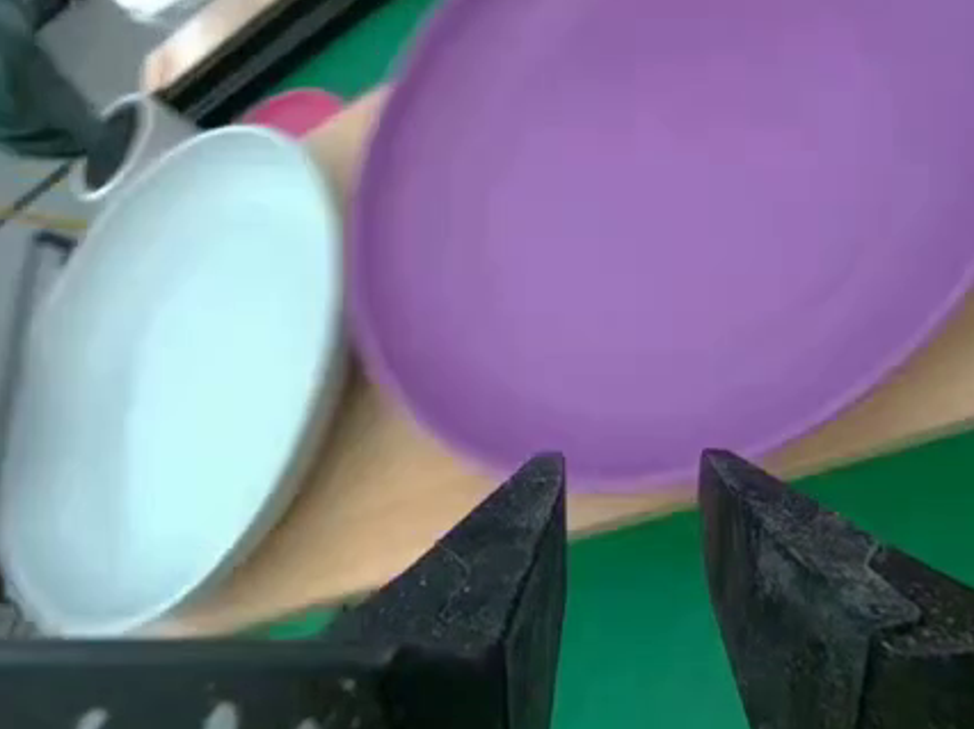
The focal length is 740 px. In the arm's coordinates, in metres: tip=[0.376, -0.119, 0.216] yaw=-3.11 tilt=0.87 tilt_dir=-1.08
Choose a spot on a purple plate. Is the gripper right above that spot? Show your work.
Purple plate: at (712, 135)
Spot straight below the gripper: (764, 560)
Error right in the image ≈ -0.001 m
Error up in the image ≈ 0.118 m
Image right, in the arm's axes = (cos(yaw), sin(yaw)) = (cos(-3.11), sin(-3.11)) = (-1.000, -0.032)
Image up, in the arm's axes = (-sin(yaw), cos(yaw)) = (0.032, -1.000)
Move = error right · image right + error up · image up = -0.001 · (-1.000, -0.032) + 0.118 · (0.032, -1.000) = (0.005, -0.118) m
Goal = tip + move = (0.376, -0.119) + (0.005, -0.118) = (0.381, -0.237) m
Distance to move = √(0.005² + (-0.118)²) = 0.118 m
Lined up (within 0.02 m)? 0.118 ≥ 0.02, so no
